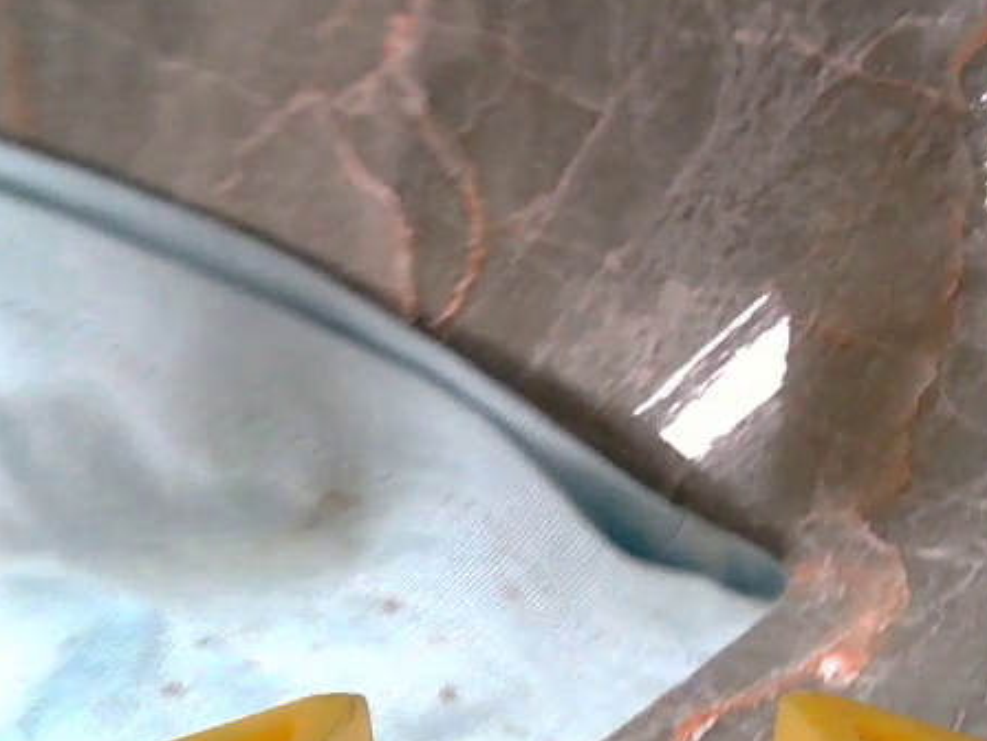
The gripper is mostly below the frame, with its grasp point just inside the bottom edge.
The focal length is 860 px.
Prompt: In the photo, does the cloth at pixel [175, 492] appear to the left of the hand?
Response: yes

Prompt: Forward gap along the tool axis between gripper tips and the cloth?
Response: 29 millimetres

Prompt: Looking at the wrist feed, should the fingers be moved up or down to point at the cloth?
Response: up

